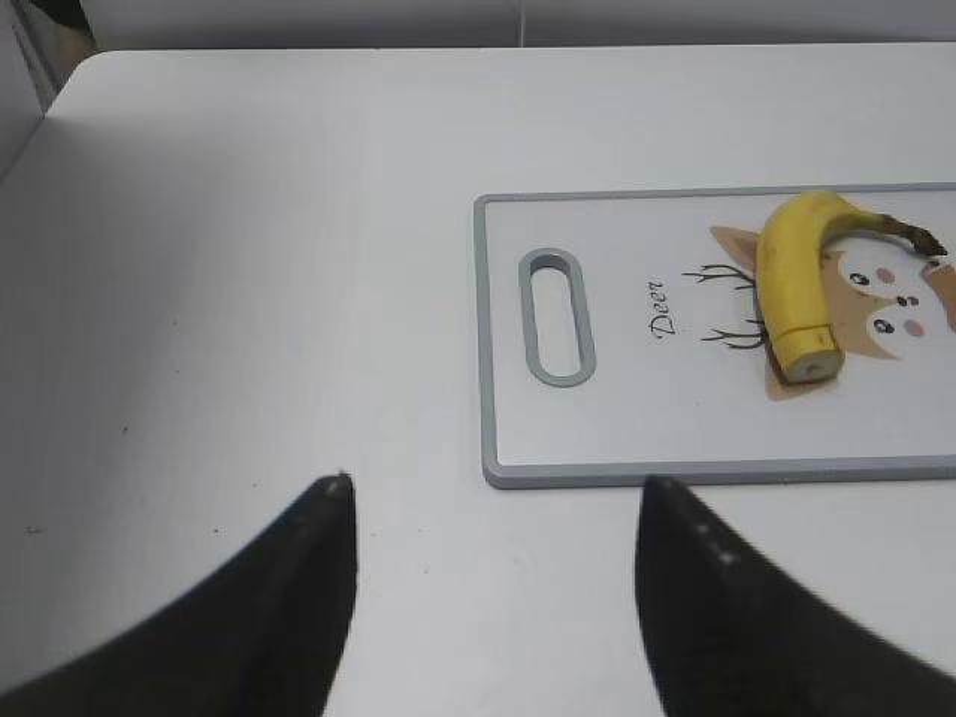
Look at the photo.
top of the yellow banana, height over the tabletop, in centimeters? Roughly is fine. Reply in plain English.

Its top is 4 centimetres up.

